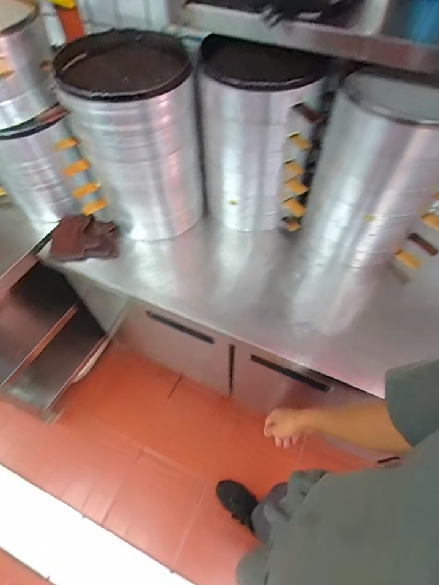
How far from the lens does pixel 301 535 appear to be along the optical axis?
1.279 ft

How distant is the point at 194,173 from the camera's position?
88.9 centimetres

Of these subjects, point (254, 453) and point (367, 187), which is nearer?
point (367, 187)

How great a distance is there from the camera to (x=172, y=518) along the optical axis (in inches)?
50.19

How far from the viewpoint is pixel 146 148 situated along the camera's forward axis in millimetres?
765

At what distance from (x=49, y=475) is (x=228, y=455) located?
0.75 m

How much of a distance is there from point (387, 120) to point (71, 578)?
1646 millimetres

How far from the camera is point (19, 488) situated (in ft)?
4.44

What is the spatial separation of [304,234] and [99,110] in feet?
1.94

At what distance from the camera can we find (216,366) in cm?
113.4

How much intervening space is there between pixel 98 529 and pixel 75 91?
1418mm

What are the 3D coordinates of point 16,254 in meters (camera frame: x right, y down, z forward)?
(-0.699, -0.132, 1.177)

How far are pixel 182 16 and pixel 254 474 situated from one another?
137.7 cm

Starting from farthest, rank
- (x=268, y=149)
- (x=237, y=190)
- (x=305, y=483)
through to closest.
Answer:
1. (x=237, y=190)
2. (x=268, y=149)
3. (x=305, y=483)

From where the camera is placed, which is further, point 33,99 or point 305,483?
point 33,99

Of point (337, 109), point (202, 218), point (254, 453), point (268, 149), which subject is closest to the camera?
point (337, 109)

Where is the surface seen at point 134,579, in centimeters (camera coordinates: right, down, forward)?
(-29.9, 100.8, 119.8)

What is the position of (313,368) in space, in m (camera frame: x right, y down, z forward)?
(0.211, 0.171, 0.767)

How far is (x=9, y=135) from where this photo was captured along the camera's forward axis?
2.532ft

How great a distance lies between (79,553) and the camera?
1235mm

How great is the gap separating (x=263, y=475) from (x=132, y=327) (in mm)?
736

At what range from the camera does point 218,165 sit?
0.82m

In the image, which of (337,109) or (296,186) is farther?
(296,186)
